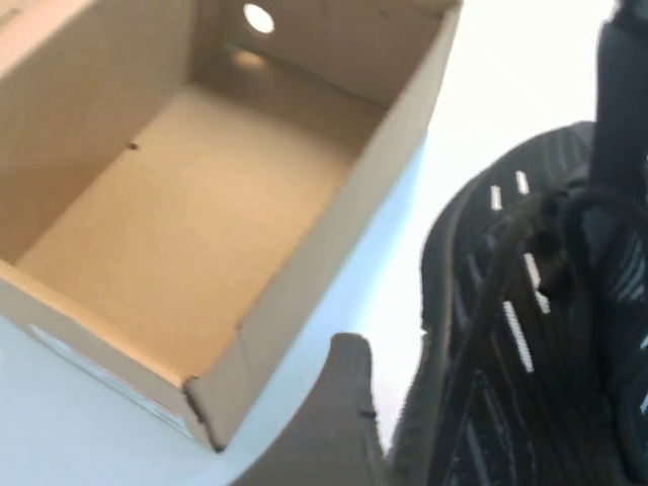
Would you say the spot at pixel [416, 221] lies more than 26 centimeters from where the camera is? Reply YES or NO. YES
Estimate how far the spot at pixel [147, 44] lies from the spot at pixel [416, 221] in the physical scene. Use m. 0.243 meters
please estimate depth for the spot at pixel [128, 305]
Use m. 0.424 meters
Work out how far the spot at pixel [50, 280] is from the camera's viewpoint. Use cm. 42.8 centimeters
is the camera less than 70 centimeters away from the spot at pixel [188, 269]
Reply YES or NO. YES
